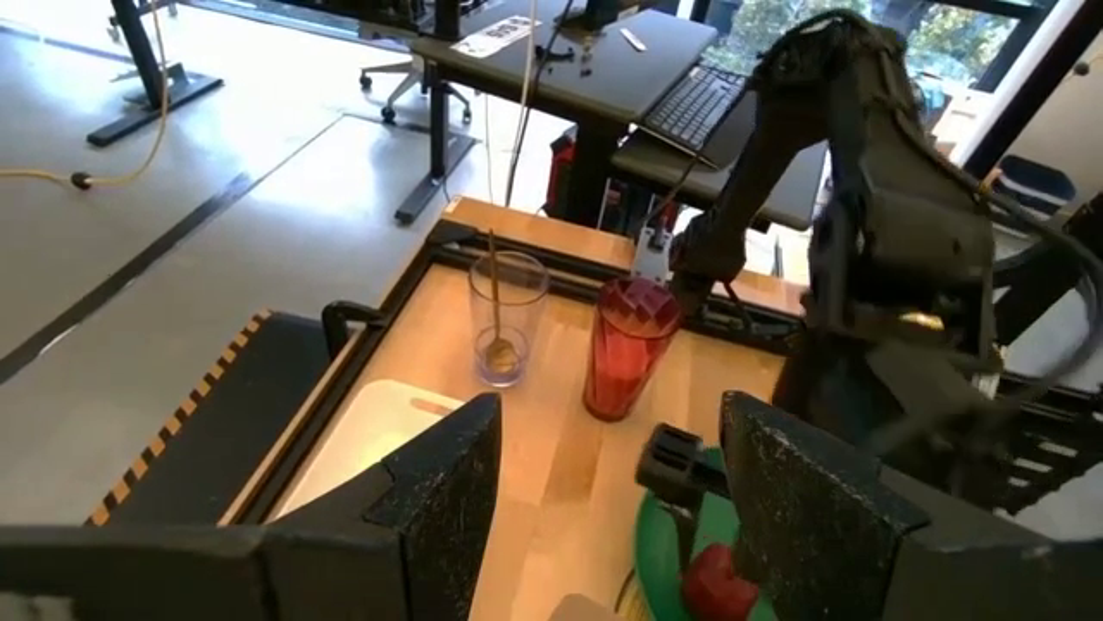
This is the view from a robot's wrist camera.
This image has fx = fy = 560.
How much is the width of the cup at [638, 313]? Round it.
About 7 centimeters across.
